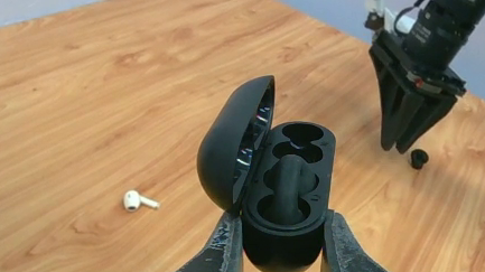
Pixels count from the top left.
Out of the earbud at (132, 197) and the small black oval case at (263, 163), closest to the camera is the small black oval case.
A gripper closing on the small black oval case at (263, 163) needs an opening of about 4.1 cm.
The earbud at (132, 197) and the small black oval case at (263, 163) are 32.9 cm apart.
